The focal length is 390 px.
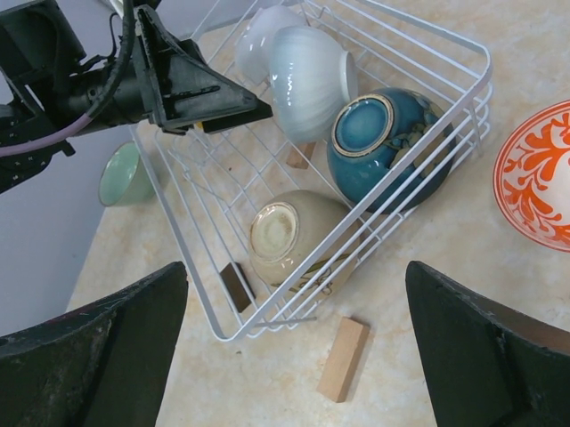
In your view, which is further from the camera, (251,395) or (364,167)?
(251,395)

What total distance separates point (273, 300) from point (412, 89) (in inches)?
11.22

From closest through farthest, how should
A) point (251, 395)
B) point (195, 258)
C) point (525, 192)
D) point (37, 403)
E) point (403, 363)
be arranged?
point (37, 403), point (525, 192), point (403, 363), point (251, 395), point (195, 258)

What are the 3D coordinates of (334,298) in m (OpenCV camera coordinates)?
(0.052, 0.089, 0.401)

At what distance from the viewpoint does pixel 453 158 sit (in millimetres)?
356

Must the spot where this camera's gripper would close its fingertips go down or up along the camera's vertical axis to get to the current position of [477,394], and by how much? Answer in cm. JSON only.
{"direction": "down", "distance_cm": 2.1}

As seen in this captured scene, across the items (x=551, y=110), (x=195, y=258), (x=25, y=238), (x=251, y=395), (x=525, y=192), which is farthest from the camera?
(x=25, y=238)

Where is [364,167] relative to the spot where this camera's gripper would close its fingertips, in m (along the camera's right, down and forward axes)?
(0.064, -0.061, 0.179)

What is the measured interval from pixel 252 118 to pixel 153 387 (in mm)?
333

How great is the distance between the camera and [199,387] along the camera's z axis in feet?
1.58

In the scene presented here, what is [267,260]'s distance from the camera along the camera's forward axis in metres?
0.36

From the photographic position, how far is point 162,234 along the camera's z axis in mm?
638

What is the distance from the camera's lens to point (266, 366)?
42.8cm

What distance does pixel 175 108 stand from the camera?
33.8 centimetres

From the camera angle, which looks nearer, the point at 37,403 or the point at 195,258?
the point at 37,403

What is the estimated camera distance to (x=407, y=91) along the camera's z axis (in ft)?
1.14

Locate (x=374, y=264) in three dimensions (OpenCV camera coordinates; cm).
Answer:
(9.1, 5.2, 38.5)

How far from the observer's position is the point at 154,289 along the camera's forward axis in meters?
0.12

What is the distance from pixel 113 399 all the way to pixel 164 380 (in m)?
0.03

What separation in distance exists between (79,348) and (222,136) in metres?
0.57

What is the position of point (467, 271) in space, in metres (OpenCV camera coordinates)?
(0.160, 0.051, 0.328)

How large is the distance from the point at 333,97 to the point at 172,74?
14.5cm

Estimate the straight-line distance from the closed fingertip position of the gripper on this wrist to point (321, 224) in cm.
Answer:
20.8

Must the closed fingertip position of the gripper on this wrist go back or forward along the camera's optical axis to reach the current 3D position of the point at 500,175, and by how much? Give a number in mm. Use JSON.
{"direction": "forward", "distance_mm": 135}

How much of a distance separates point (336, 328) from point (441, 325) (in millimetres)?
292

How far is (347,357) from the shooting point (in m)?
0.36
